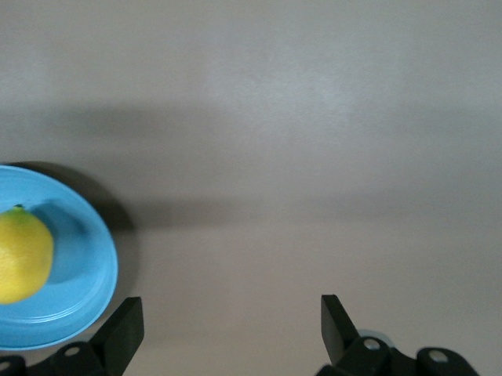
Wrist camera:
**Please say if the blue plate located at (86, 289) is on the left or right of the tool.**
From what I can see, left.

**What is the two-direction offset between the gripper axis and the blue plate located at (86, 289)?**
Move 16.6 cm left and 6.6 cm down.

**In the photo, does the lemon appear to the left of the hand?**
yes

